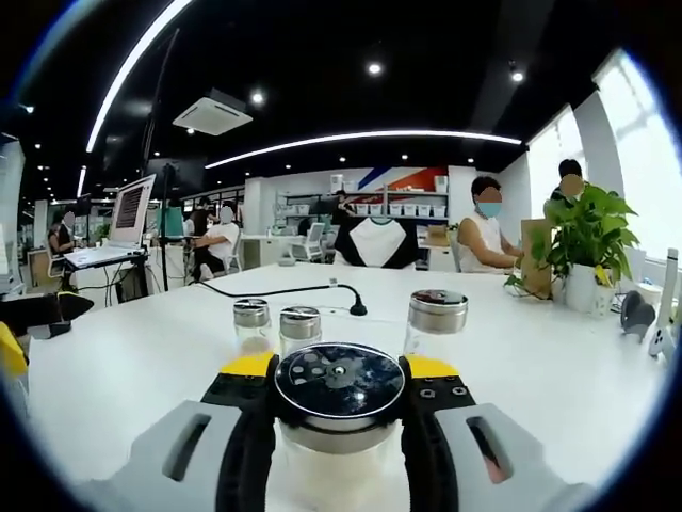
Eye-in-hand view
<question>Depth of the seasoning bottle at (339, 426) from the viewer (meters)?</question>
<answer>About 0.061 meters</answer>
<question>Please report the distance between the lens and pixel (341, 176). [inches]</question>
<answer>About 198.9 inches</answer>
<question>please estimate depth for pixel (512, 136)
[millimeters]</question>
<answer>About 2590 millimeters</answer>
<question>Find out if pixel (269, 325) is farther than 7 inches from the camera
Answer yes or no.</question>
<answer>Yes</answer>
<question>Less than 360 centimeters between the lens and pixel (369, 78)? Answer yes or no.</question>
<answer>Yes</answer>
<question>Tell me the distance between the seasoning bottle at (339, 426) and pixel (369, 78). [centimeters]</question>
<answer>About 305.8 centimeters</answer>
